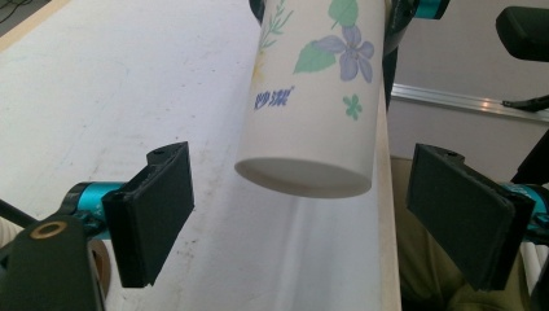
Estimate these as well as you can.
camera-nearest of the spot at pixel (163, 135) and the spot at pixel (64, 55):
the spot at pixel (163, 135)
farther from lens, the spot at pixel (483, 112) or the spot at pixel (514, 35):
the spot at pixel (483, 112)
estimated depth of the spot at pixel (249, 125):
4.3 in
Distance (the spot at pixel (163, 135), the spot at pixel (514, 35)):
14.8 in
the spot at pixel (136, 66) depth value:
14.2 in
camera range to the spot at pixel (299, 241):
8.7 in
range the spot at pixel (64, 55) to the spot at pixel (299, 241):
15.9 in
